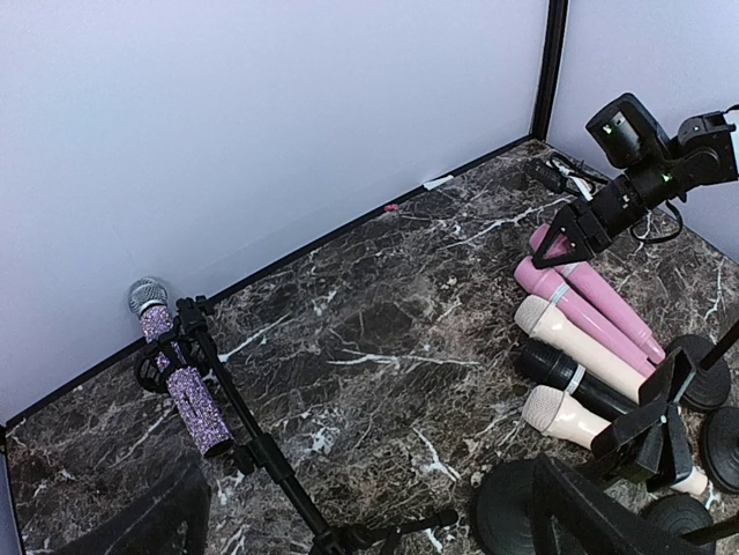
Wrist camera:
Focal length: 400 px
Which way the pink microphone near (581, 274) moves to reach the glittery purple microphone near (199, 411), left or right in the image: left.
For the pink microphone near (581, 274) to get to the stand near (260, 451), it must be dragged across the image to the left.
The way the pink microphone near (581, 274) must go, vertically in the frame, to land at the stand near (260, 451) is down.
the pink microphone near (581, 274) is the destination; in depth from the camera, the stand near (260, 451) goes farther
